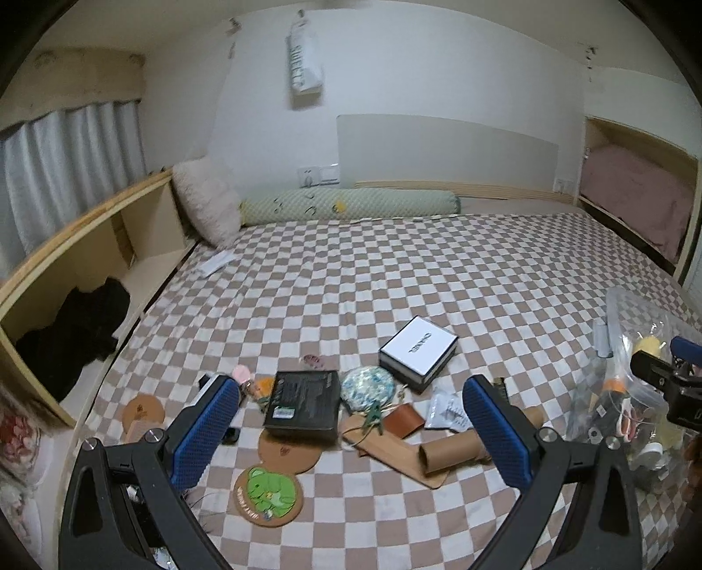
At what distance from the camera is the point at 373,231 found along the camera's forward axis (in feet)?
2.98

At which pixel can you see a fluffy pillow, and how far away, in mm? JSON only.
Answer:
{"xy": [206, 206], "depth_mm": 756}

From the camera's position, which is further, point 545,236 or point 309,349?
point 545,236

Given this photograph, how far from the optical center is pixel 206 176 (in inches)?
29.71

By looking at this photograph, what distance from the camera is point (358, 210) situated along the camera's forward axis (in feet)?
3.25

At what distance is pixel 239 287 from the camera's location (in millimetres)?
663

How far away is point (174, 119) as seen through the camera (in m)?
0.78

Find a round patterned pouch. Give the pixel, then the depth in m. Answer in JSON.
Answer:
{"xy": [367, 387], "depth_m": 0.422}

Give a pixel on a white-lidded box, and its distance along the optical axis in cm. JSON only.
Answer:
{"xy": [418, 347], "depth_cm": 44.2}

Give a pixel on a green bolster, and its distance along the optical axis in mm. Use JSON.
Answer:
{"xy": [351, 204], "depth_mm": 992}

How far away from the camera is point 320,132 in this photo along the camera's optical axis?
92.6 centimetres

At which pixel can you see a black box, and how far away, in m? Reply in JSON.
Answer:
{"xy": [304, 406], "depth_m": 0.355}

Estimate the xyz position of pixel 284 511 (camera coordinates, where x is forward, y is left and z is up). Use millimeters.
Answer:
(262, 82, -273)

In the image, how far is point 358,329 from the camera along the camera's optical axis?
549 millimetres

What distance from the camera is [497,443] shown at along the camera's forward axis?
74mm

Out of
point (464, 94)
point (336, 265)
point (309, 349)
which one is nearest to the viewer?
point (309, 349)

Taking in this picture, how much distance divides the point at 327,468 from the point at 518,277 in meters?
0.68

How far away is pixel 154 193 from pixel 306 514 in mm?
946

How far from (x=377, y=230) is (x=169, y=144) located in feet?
3.27

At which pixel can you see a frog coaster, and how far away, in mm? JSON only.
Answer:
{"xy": [268, 494], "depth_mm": 280}

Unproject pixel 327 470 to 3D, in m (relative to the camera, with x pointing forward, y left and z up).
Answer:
(0.326, 0.029, -0.239)

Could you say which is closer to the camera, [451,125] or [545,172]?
[451,125]

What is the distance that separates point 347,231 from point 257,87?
2.350 ft
